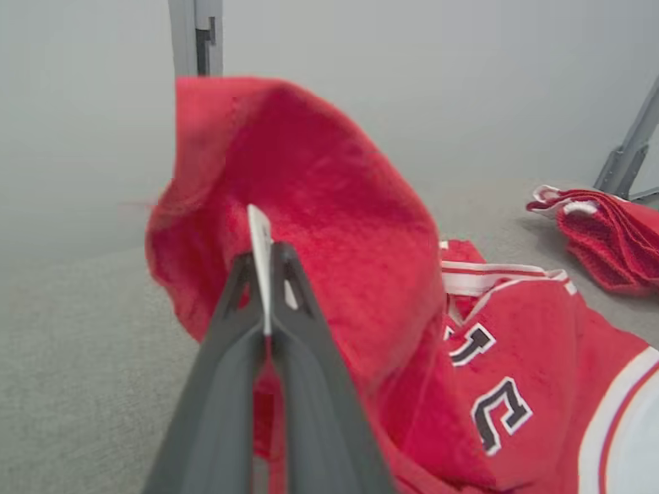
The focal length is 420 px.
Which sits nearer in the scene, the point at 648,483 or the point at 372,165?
the point at 372,165

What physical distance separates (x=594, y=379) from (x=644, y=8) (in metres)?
0.923

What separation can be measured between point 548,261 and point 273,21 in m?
0.437

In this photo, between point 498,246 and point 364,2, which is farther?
point 364,2

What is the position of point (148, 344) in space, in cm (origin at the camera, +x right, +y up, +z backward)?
(-11.5, -6.3, -25.2)

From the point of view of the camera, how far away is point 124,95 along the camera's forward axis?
0.484m

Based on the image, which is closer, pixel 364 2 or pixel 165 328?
pixel 165 328

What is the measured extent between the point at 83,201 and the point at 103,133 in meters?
0.106

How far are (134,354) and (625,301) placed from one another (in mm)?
368

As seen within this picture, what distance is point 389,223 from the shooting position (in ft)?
0.404

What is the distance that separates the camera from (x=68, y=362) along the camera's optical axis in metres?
0.234

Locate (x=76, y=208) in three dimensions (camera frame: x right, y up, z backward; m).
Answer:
(-0.356, 0.054, -0.537)

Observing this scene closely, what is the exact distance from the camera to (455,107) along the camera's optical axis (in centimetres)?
76.9

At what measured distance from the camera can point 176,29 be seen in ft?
1.557

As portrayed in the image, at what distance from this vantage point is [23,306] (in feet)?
0.881

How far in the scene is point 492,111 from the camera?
2.682 ft

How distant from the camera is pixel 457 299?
287mm

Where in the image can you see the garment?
(348, 255)
